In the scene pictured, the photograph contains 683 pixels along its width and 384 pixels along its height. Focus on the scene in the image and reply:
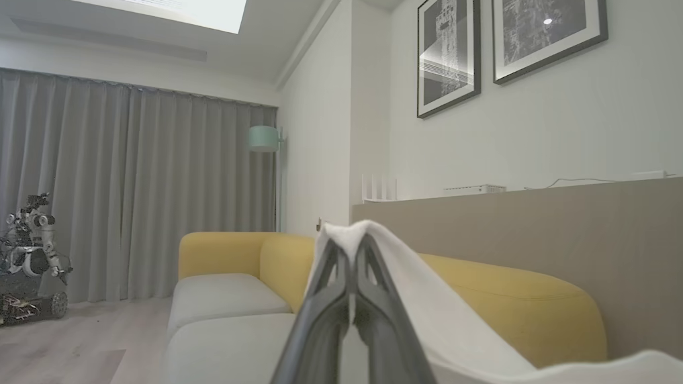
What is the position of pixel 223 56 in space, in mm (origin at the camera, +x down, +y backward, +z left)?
(-1339, -3344, 1162)

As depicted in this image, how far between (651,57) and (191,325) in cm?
175.1

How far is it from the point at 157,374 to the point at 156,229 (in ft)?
6.484

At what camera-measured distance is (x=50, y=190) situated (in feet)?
9.548

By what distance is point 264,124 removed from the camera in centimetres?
381.1

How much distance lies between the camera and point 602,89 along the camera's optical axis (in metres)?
0.962

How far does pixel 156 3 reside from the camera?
8.576 ft

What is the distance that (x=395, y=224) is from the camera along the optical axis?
148.3cm

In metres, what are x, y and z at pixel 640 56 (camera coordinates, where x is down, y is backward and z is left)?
(-0.378, -0.877, -0.825)

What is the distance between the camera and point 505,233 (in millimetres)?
949

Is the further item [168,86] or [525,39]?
[168,86]

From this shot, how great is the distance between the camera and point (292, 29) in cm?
283.4

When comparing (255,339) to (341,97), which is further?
(341,97)

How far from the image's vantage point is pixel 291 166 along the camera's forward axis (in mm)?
3133

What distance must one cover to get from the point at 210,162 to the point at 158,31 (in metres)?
1.255

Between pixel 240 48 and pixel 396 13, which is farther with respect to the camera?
pixel 240 48

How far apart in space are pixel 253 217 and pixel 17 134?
86.28 inches
